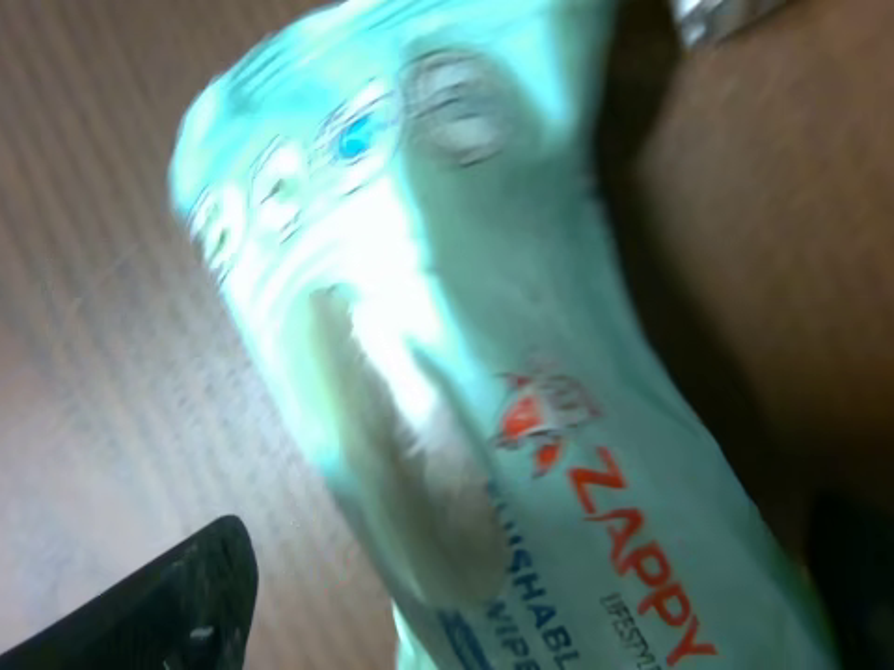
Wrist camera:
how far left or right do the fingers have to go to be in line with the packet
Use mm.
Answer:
left: 14 millimetres
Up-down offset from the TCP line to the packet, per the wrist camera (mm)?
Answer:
up: 54 millimetres
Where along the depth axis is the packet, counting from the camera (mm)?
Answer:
70 millimetres
